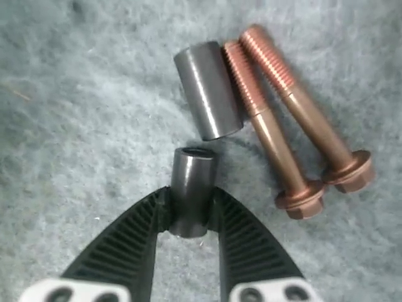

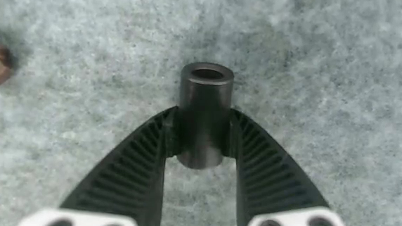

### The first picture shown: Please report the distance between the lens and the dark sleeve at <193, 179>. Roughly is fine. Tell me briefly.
Estimated at 4 inches.

